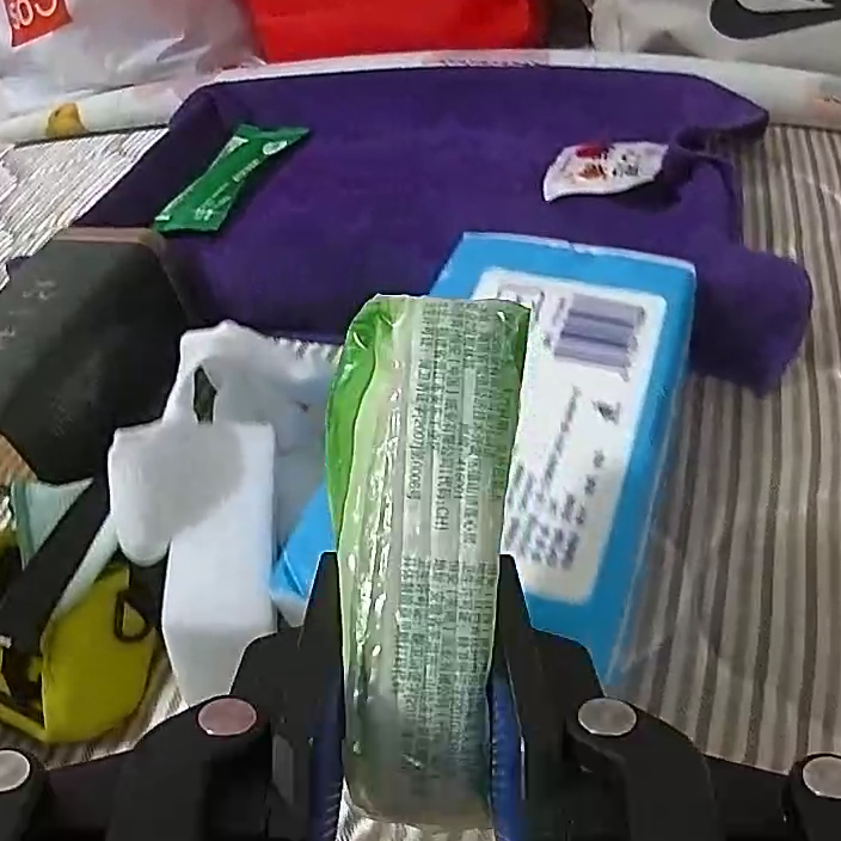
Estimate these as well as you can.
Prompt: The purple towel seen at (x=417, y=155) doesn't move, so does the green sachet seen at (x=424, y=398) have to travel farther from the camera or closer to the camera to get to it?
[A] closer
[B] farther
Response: B

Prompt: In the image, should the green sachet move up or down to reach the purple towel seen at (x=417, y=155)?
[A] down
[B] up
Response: B

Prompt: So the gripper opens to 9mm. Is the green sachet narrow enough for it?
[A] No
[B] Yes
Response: A

